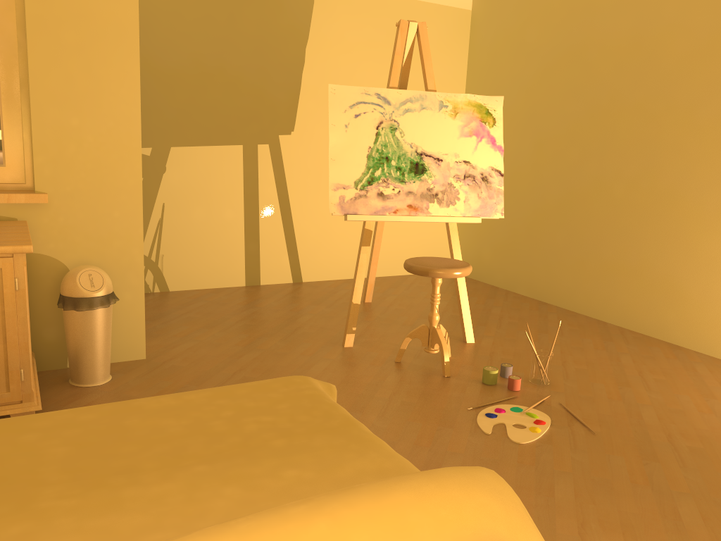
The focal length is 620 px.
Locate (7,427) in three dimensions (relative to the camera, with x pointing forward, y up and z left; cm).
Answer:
(148, -37, 83)

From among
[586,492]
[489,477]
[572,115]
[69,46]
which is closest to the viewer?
[489,477]

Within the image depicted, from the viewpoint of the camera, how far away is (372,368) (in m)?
3.20

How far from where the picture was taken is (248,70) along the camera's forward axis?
14.9 ft

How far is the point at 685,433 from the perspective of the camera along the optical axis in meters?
2.62

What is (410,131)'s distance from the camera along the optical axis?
355 cm

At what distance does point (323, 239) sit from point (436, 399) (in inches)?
98.6

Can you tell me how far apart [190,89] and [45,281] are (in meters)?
2.01

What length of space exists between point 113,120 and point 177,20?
5.55 ft

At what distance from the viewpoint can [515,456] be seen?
2.35 meters

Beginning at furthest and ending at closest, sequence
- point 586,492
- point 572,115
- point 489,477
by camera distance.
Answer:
1. point 572,115
2. point 586,492
3. point 489,477

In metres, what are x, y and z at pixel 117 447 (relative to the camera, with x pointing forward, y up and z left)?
(1.41, -0.40, 0.55)

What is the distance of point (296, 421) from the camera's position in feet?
5.21

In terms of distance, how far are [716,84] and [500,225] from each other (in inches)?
77.9

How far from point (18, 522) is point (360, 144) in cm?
269

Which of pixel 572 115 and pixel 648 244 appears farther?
pixel 572 115

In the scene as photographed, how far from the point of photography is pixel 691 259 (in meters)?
3.76

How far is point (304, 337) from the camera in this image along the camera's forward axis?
366 centimetres

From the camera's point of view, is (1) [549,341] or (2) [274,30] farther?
(2) [274,30]

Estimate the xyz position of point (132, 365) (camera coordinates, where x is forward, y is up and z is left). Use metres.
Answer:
(3.08, -0.47, 1.12)

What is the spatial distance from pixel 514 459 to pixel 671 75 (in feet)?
8.99

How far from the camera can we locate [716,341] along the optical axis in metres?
3.65
